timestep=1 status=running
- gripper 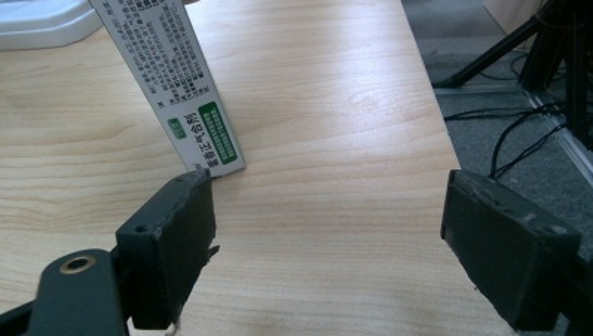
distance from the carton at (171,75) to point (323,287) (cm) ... 10.2
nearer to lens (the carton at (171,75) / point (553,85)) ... carton at (171,75)
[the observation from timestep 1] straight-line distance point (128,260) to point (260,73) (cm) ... 20.1
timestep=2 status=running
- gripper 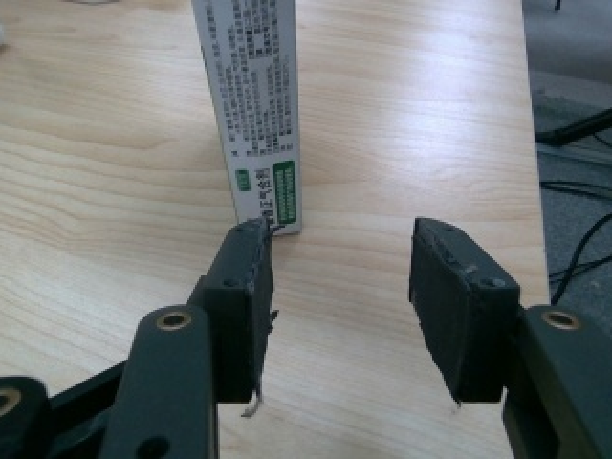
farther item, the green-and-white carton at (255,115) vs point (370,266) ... point (370,266)
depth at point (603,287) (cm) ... 88.4
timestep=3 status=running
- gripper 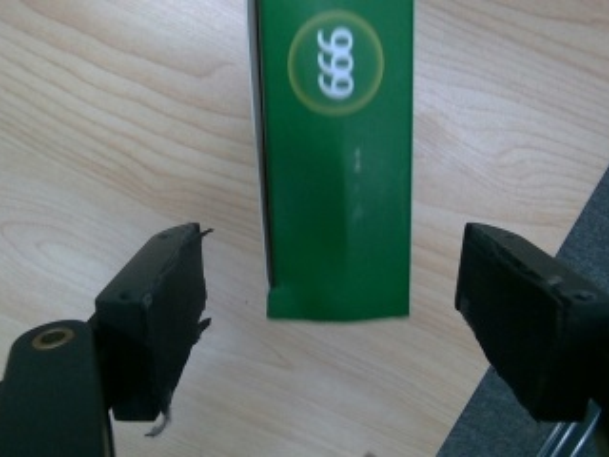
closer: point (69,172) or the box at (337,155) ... box at (337,155)
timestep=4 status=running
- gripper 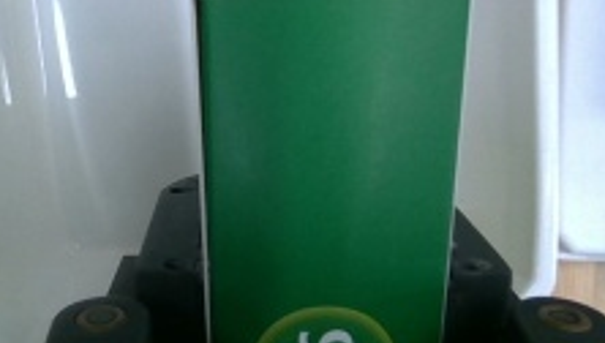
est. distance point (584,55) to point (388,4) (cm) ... 25.4
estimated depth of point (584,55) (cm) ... 28.6
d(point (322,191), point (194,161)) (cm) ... 21.7
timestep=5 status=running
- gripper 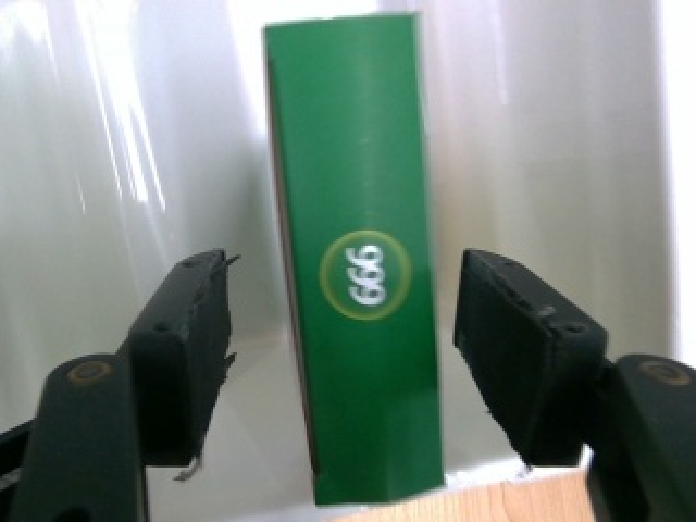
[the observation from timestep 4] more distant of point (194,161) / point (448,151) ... point (194,161)
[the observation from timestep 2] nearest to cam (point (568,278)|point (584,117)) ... point (568,278)
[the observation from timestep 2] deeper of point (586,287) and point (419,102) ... point (586,287)
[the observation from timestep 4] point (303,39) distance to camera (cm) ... 6.5
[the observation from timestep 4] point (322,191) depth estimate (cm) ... 6.9
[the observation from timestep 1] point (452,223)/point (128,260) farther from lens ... point (452,223)
